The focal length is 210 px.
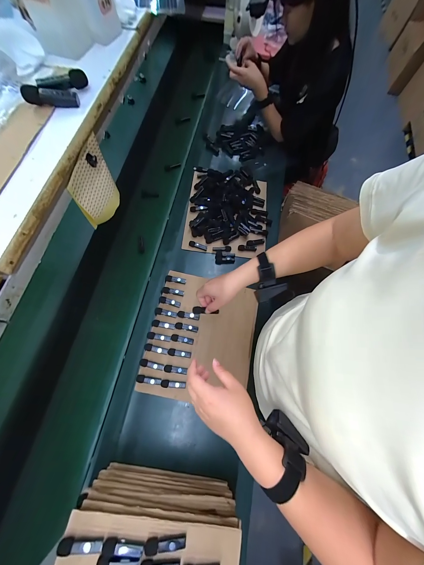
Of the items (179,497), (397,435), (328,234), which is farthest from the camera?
(179,497)

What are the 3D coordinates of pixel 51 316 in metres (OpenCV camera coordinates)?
(-0.508, 0.108, 0.660)

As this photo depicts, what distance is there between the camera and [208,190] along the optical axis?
2.600 ft

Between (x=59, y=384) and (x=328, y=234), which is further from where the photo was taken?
(x=59, y=384)

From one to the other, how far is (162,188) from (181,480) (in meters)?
0.893

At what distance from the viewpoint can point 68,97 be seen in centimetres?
27.8

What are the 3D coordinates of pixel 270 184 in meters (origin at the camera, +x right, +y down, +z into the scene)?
(0.241, -0.406, 0.861)

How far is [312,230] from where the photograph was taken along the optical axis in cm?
40.3

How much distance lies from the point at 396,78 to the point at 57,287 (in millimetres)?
2731

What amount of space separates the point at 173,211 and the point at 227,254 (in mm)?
275

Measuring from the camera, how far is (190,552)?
1.176 feet

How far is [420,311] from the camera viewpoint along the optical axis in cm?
17.4

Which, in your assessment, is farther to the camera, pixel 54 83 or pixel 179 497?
pixel 179 497

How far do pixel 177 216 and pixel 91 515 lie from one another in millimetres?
782

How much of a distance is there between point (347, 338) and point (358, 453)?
0.099m

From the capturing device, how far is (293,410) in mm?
319

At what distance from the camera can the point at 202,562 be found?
1.173ft

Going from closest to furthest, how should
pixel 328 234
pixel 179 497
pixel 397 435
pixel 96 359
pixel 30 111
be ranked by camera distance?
1. pixel 397 435
2. pixel 30 111
3. pixel 328 234
4. pixel 179 497
5. pixel 96 359

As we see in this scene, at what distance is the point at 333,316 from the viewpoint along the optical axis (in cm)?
24.5

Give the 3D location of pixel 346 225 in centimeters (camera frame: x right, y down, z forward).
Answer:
(23.4, -9.8, 36.3)

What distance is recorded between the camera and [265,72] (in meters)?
0.880

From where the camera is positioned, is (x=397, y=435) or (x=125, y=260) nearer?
(x=397, y=435)

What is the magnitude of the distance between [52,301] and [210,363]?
0.539m
